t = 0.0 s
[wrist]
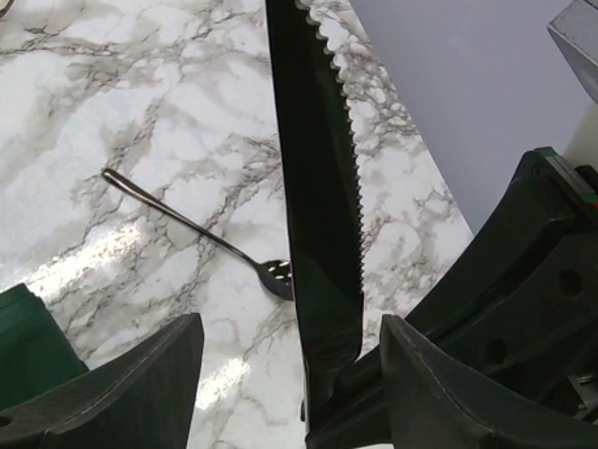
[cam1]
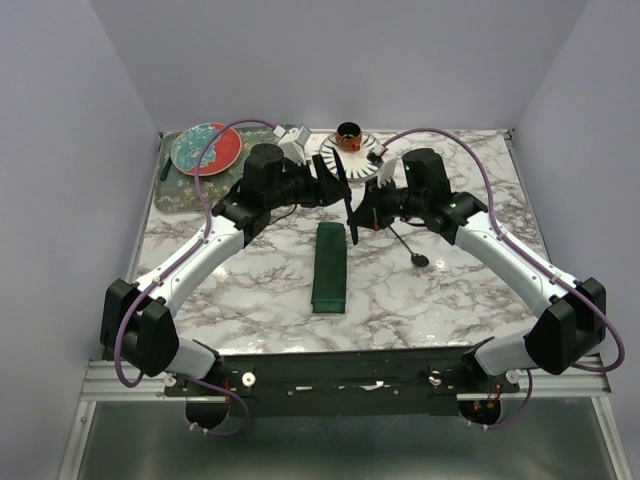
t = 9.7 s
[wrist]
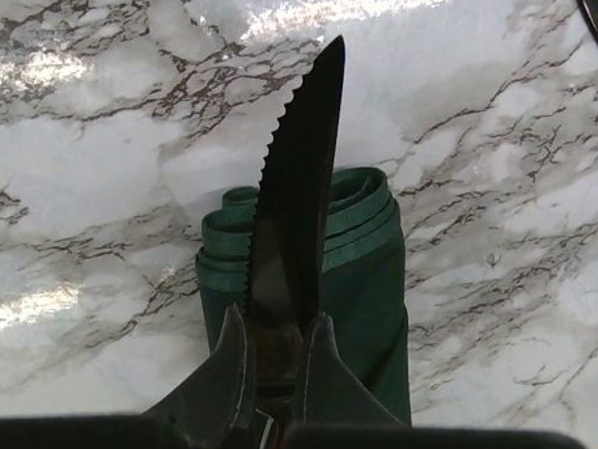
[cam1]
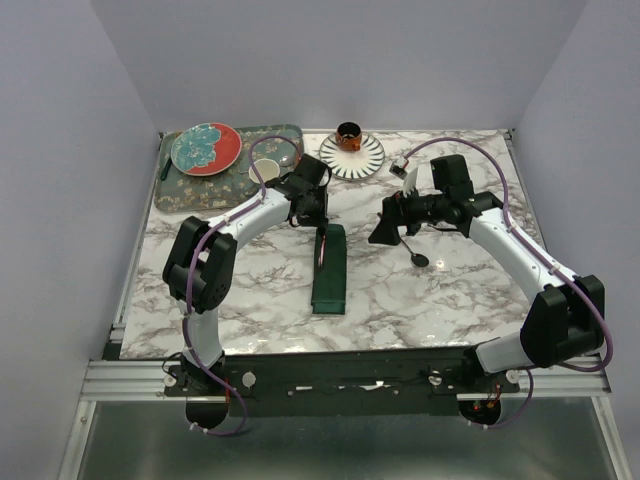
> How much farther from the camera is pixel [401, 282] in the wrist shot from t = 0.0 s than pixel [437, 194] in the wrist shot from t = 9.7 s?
15.0 inches.
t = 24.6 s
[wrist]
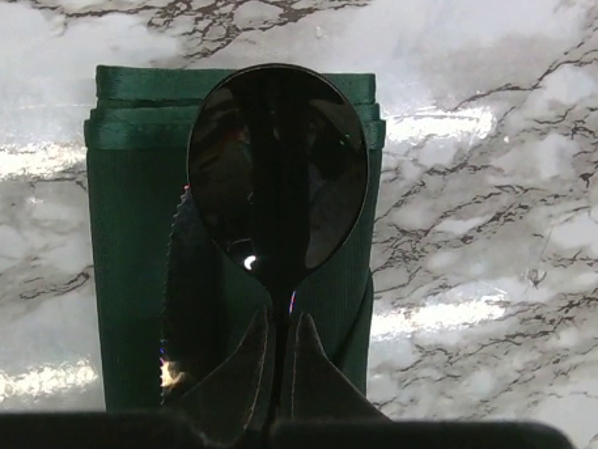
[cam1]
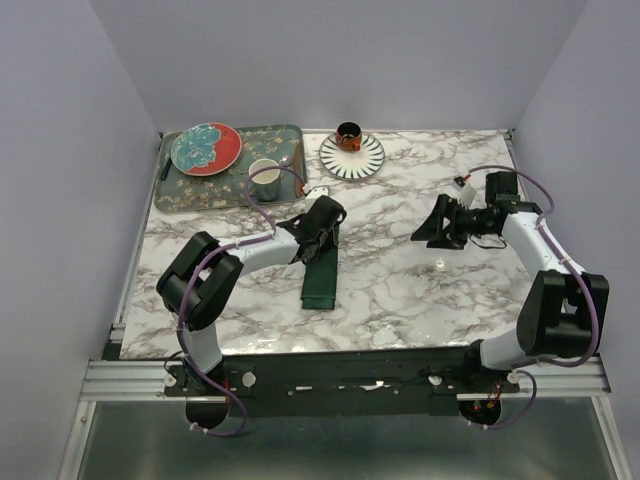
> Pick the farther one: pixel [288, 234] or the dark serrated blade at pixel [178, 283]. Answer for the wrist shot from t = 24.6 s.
The dark serrated blade at pixel [178, 283].
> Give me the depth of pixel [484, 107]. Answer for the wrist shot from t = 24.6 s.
7.3 inches.
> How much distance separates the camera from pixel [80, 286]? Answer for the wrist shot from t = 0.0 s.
14.5 inches.
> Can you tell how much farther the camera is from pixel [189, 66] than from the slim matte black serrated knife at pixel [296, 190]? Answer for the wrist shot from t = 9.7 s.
2.2 inches.
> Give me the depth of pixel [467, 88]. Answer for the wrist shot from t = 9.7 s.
8.3 inches.
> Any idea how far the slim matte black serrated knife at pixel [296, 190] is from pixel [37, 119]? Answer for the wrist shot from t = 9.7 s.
4.0 inches.
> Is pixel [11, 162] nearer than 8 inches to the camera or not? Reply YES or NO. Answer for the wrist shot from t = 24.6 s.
YES.
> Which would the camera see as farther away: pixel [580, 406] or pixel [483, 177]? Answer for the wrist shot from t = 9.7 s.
Pixel [580, 406].
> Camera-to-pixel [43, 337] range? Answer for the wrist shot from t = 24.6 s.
6.3 inches.
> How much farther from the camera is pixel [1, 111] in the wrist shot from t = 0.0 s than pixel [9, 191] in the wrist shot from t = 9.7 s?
7.8 inches.
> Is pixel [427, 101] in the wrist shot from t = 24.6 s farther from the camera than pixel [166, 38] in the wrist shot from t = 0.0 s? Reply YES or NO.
NO.
